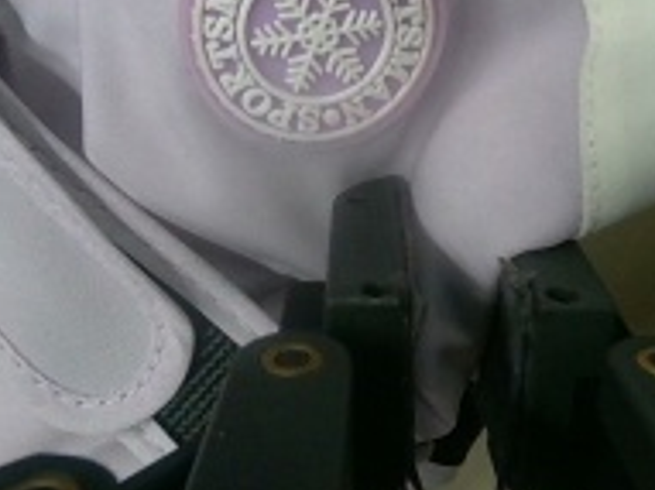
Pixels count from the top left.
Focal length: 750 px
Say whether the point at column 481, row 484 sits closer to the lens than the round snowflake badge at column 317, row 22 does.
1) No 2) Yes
1
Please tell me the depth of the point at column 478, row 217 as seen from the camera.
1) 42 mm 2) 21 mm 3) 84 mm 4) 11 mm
3
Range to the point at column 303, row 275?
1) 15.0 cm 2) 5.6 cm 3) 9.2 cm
3
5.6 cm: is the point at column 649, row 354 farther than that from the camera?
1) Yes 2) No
1
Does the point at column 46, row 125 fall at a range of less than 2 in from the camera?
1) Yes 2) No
2
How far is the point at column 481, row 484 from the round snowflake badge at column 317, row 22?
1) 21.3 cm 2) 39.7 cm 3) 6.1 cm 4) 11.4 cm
4
